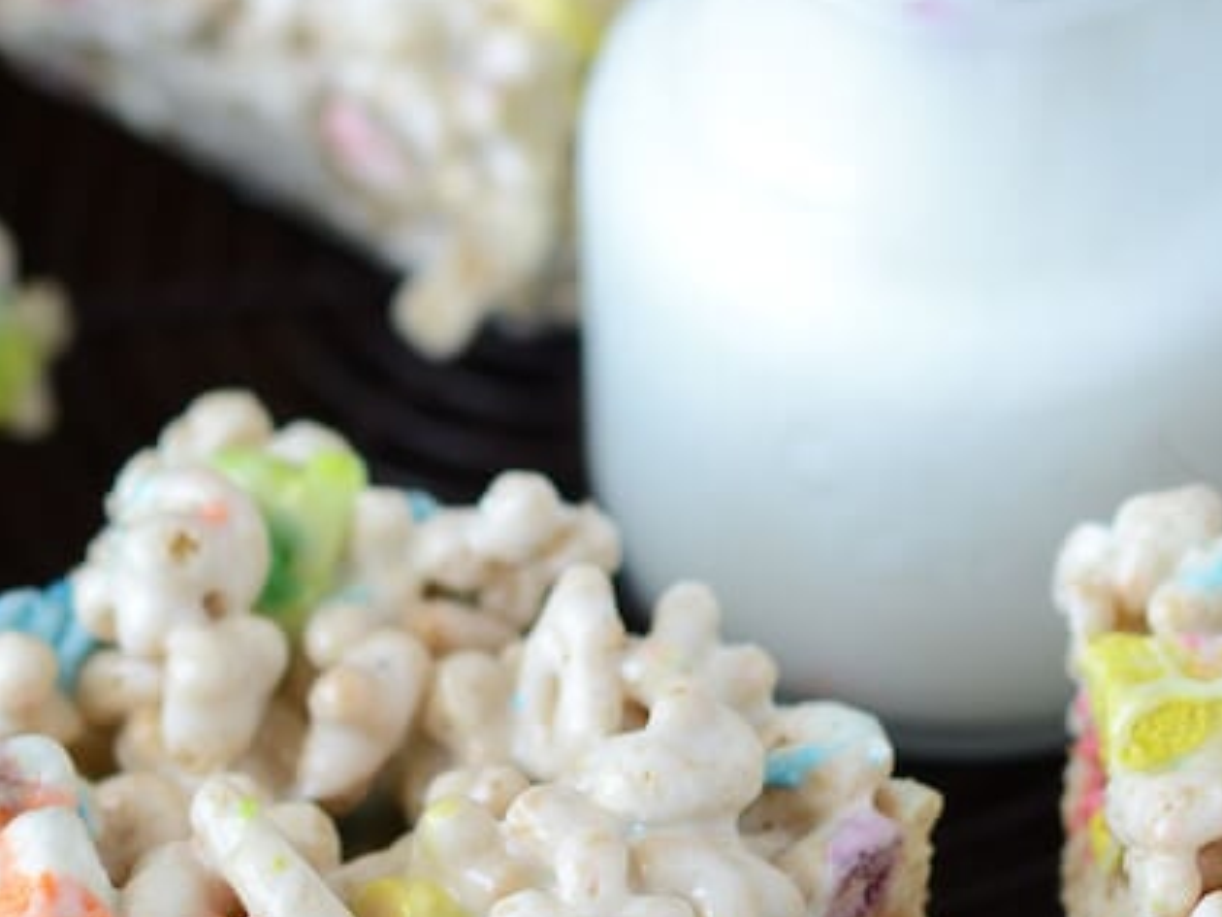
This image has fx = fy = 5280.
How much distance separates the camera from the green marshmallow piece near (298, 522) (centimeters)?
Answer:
Around 33.5 cm.
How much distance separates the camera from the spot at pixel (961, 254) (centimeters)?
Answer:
Around 34.3 cm.
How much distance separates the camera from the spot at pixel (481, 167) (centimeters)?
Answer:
Around 38.2 cm.
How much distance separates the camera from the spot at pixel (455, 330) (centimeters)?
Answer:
Around 38.7 cm.
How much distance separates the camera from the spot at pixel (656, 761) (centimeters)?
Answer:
Around 31.1 cm.
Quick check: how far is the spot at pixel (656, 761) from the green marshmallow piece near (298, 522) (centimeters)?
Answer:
Close to 3.5 cm.
